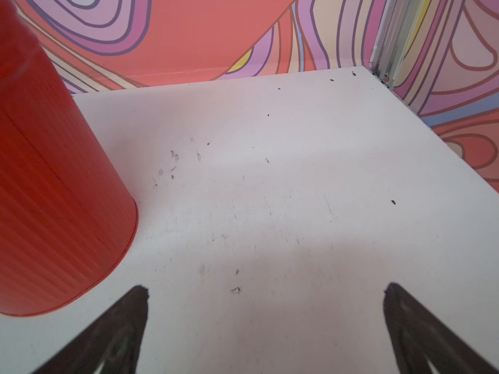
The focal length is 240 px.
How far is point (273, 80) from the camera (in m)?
0.397
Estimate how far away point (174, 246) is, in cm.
19.5
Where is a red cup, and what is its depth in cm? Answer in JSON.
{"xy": [33, 207], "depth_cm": 12.2}
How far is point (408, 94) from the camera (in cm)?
40.9
